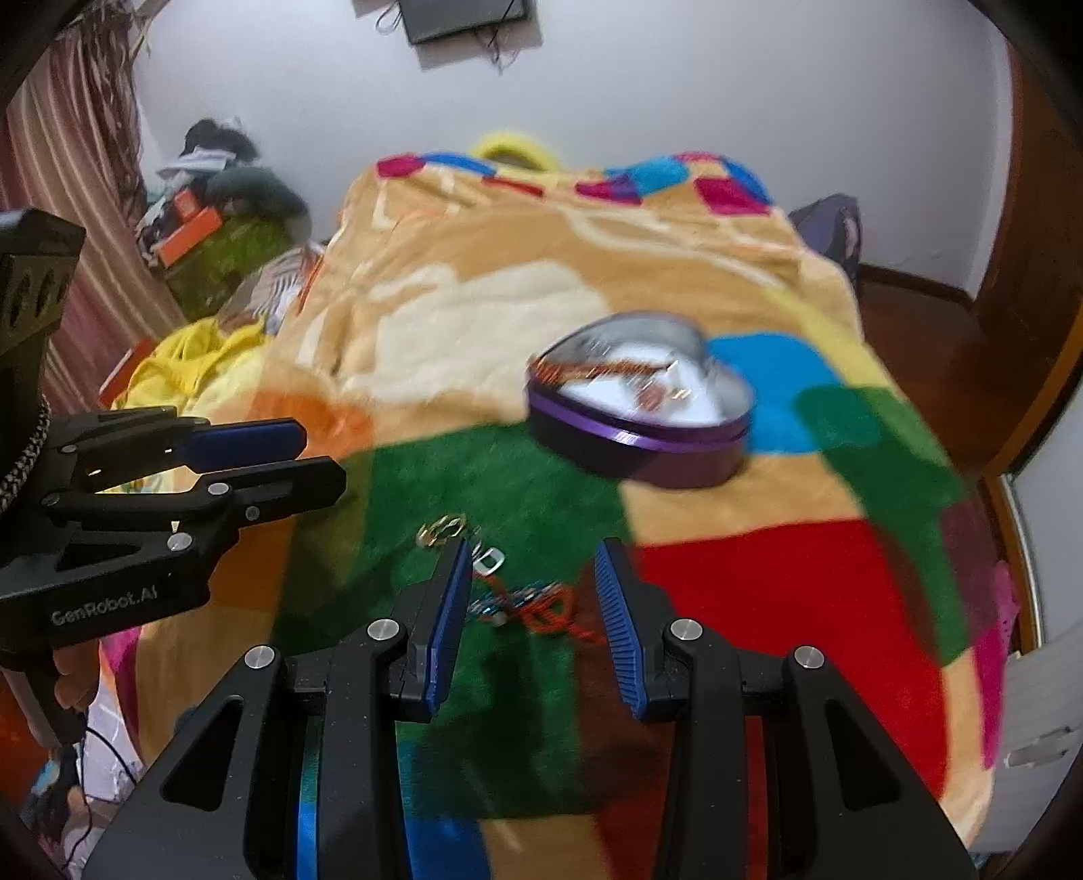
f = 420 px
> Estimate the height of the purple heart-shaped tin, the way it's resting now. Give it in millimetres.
30 mm
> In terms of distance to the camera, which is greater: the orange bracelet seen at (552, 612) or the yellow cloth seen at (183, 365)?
The yellow cloth
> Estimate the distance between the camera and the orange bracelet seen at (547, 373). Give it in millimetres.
182 mm
